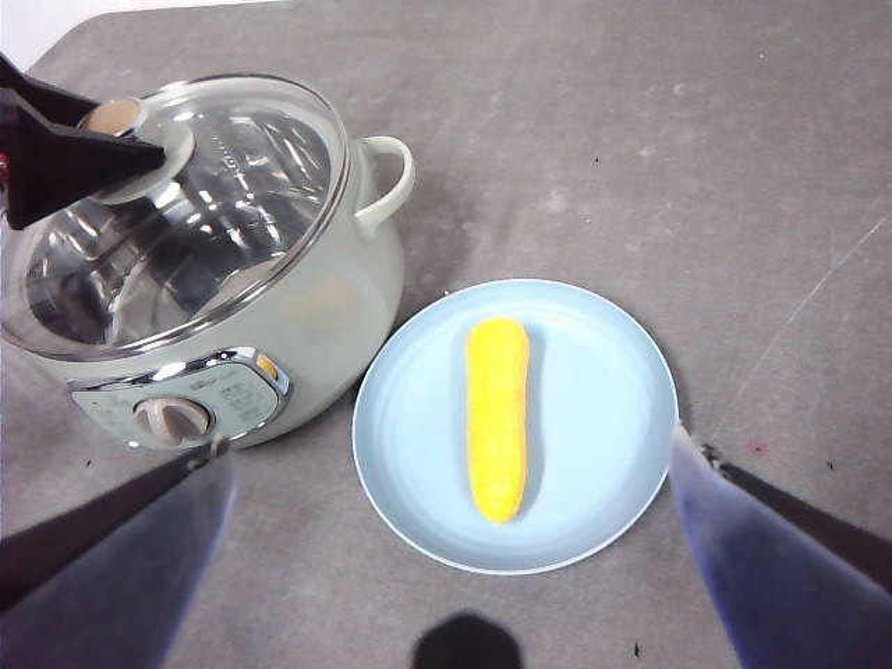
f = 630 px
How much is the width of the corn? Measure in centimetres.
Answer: 4 cm.
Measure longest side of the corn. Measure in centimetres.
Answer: 13 cm.
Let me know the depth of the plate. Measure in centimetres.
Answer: 39 cm.
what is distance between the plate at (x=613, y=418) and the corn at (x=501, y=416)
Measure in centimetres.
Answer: 7 cm.
